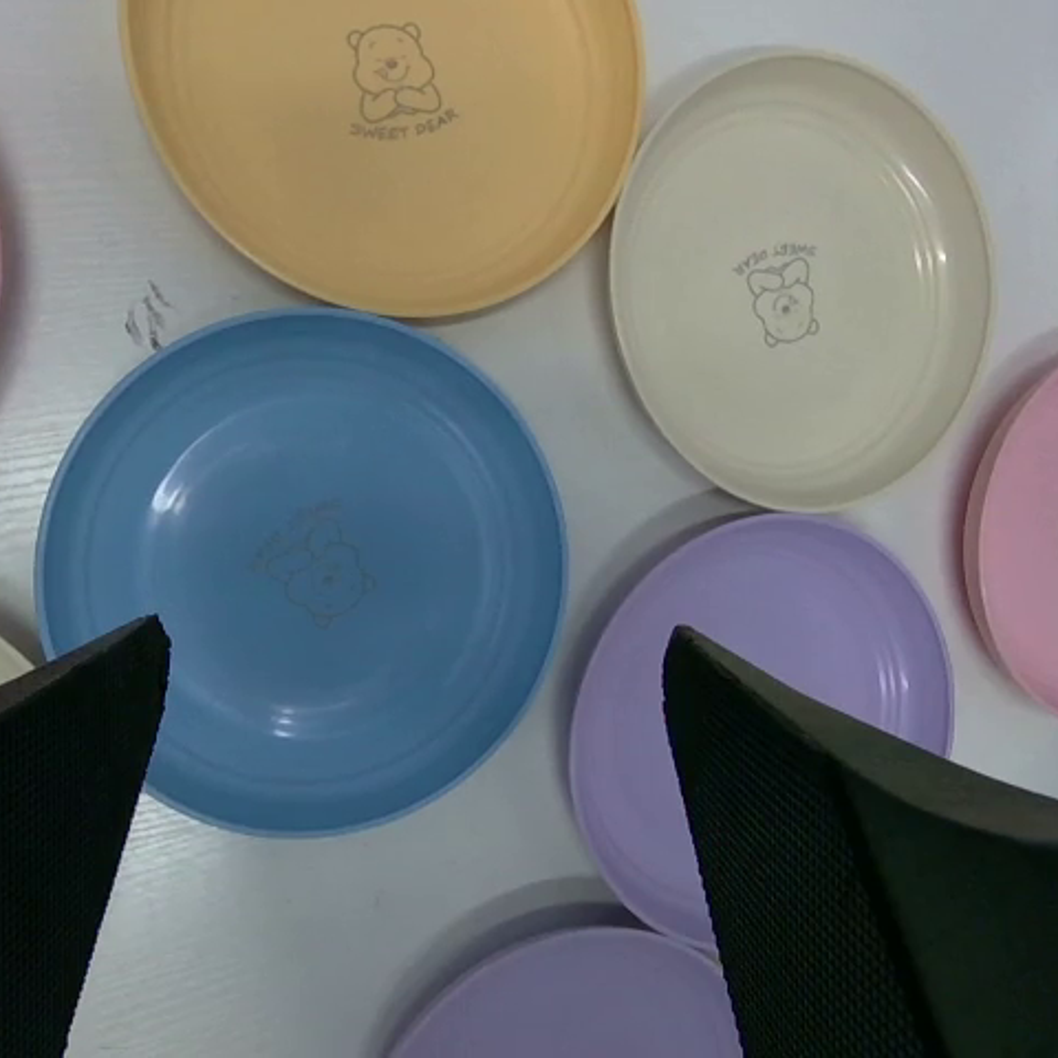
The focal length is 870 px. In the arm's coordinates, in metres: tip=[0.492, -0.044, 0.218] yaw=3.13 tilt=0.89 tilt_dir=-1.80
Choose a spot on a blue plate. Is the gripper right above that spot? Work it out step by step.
Blue plate: pixel (305, 571)
Spot straight below the gripper: (302, 568)
Gap right in the image ≈ 0.001 m
Gap up in the image ≈ -0.002 m
Image right, in the arm's axes = (cos(yaw), sin(yaw)) = (cos(3.13), sin(3.13)) = (-1.000, 0.012)
Image up, in the arm's axes = (-sin(yaw), cos(yaw)) = (-0.012, -1.000)
Move = gap right · image right + gap up · image up = 0.001 · (-1.000, 0.012) + (-0.002) · (-0.012, -1.000) = (-0.001, 0.002) m
Target = tip + move = (0.492, -0.044) + (-0.001, 0.002) = (0.491, -0.042) m
Distance to move = √((-0.001)² + 0.002²) = 0.002 m
Lined up (within 0.02 m)? 0.002 < 0.02, so yes
